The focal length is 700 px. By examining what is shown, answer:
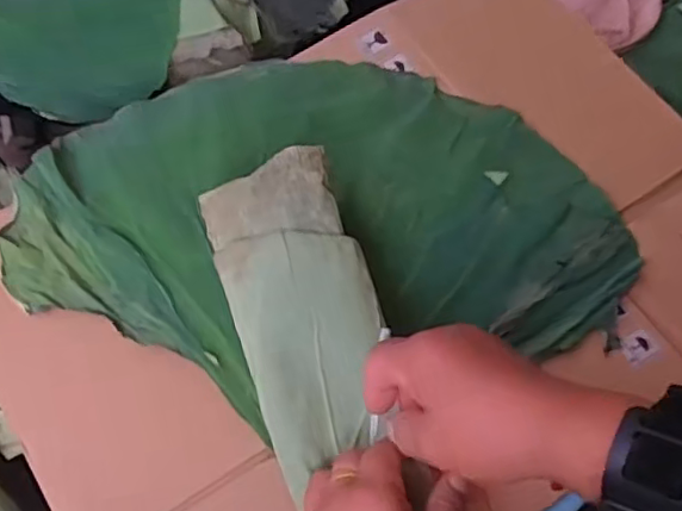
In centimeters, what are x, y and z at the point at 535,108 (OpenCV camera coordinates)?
(15.5, -11.7, 56.9)

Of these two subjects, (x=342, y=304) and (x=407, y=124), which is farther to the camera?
(x=407, y=124)

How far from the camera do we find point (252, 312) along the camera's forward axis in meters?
0.434

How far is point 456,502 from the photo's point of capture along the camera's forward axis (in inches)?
14.62

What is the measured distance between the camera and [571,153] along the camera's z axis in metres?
0.554

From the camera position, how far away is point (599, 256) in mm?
500

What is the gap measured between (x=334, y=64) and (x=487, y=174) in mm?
151

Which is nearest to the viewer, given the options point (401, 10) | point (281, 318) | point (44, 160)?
point (281, 318)

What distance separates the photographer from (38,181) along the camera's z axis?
0.527 metres

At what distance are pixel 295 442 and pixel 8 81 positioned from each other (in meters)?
0.415

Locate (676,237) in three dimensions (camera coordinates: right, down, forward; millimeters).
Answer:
(245, -13, 520)

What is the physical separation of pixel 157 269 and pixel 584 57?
371 mm

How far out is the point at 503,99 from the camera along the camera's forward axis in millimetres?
576

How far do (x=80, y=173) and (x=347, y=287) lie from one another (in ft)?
0.775

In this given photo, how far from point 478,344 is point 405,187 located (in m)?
0.227

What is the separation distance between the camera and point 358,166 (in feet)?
1.760

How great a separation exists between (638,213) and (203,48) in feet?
1.251

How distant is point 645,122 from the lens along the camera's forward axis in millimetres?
551

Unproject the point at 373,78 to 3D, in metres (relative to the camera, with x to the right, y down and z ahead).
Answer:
(0.026, -0.141, 0.565)

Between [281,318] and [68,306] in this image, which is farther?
[68,306]

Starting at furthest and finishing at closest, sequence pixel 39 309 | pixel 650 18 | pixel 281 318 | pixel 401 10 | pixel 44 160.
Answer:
pixel 650 18
pixel 401 10
pixel 44 160
pixel 39 309
pixel 281 318

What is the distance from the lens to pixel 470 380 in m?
0.315

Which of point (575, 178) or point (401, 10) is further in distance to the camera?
point (401, 10)
